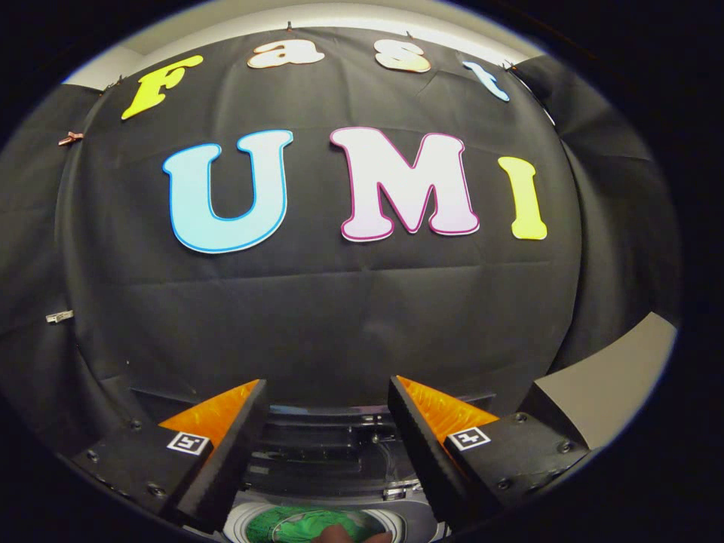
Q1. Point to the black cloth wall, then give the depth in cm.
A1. (323, 317), 51.5 cm

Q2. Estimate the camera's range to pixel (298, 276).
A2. That's 49.6 cm.

